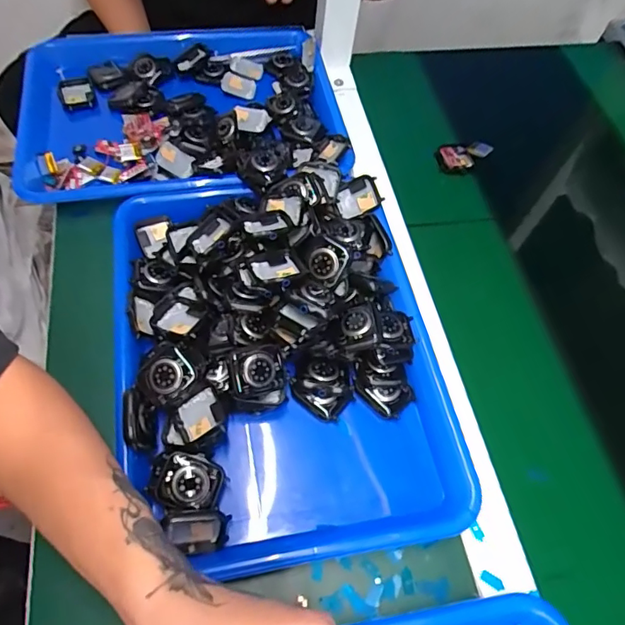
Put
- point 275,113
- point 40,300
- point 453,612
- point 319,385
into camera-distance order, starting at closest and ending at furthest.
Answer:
point 453,612, point 319,385, point 275,113, point 40,300

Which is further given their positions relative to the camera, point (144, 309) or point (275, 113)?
point (275, 113)

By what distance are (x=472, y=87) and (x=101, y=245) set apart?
0.571 metres

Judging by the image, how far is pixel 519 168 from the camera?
0.869 m

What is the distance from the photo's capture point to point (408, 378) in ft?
1.317

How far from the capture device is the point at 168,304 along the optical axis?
405mm

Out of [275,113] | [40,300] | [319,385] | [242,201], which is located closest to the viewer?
[319,385]

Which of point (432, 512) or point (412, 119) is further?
point (412, 119)

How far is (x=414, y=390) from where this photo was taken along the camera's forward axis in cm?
40.3

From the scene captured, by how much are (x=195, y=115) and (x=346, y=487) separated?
15.92 inches

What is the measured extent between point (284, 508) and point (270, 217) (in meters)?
0.243

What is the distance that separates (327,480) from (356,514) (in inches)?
1.23

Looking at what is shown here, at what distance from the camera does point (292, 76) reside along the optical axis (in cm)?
57.4

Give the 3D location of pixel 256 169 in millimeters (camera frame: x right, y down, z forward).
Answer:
(-53, -133, 463)

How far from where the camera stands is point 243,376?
0.368 meters

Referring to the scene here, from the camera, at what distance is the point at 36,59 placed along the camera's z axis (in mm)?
562

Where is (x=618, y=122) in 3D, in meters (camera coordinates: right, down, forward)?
(0.447, -0.278, 0.764)

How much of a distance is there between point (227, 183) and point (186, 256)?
91 mm

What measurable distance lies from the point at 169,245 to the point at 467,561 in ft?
1.125

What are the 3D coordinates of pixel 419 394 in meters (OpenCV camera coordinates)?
(0.085, 0.066, 0.403)

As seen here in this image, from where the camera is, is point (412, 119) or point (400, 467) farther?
point (412, 119)

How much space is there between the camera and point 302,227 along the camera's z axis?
42.9cm

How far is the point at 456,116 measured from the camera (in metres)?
0.781
